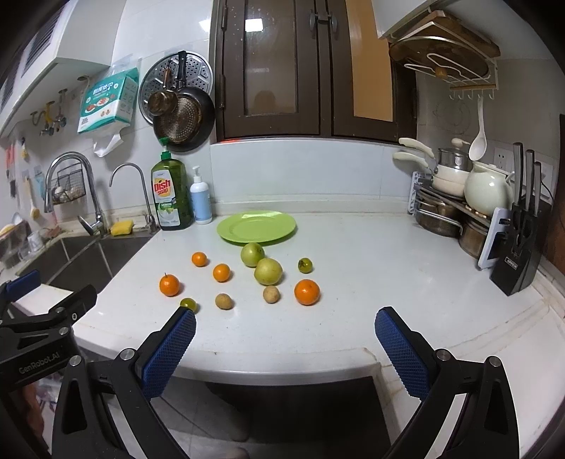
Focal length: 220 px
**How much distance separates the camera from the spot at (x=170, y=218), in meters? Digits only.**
0.615

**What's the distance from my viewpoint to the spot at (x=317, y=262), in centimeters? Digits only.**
46.6

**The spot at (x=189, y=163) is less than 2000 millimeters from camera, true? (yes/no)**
yes

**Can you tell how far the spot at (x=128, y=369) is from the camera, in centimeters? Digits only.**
5.4

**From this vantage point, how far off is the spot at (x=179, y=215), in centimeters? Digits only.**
61.8

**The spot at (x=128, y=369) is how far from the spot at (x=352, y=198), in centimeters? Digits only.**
76.6

